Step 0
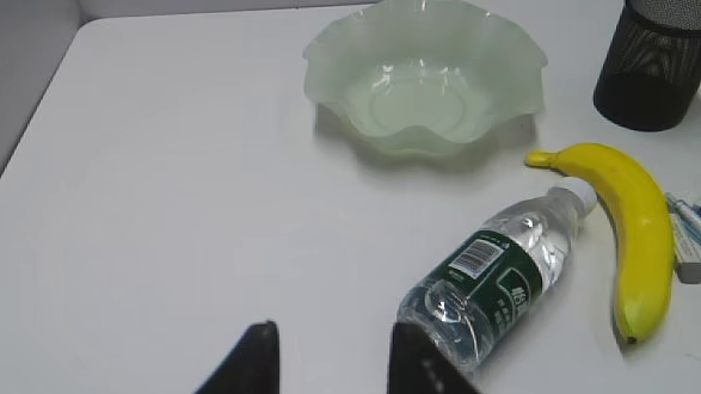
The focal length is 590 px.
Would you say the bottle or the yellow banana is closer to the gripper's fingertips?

The bottle

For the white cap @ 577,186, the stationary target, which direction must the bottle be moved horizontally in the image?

Right

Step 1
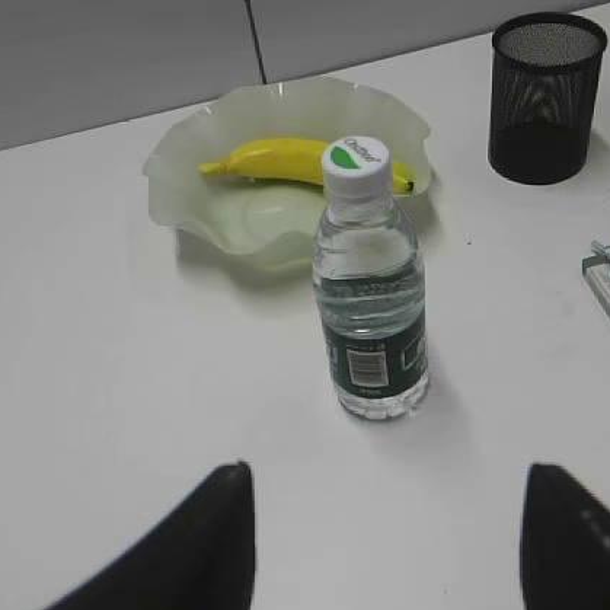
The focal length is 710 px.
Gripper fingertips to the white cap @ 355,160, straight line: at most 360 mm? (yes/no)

Yes

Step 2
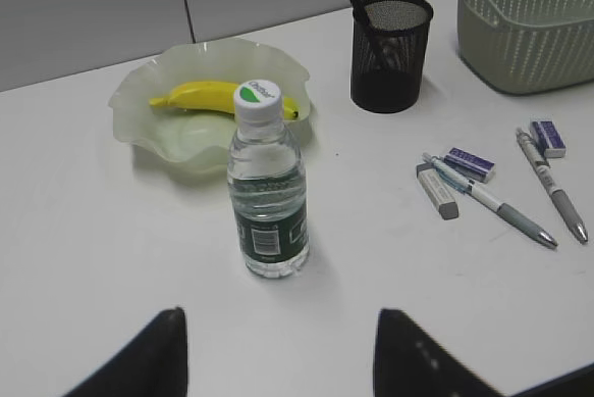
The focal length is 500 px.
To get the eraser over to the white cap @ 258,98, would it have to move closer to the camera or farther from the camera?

Closer

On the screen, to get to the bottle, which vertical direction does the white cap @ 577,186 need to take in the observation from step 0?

Down

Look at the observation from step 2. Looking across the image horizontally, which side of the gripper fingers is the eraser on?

Right

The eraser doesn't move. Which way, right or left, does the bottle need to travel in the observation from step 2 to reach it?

Right

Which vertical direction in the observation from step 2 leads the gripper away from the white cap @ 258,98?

Down

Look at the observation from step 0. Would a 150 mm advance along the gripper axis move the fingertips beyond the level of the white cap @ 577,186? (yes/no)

No

